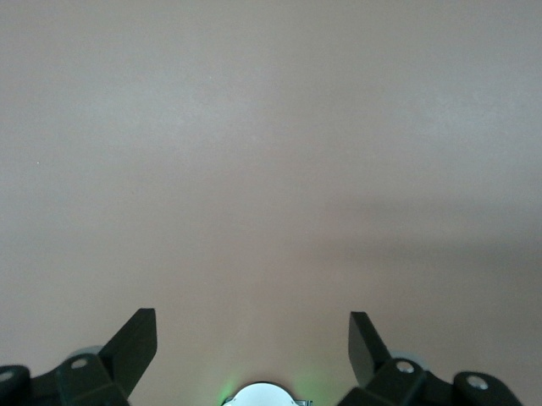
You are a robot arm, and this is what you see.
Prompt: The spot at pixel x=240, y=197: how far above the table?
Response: It's 0.000m up.

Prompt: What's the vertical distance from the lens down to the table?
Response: It's 0.639m up.

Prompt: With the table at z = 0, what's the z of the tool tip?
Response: The drop is 0.487m.

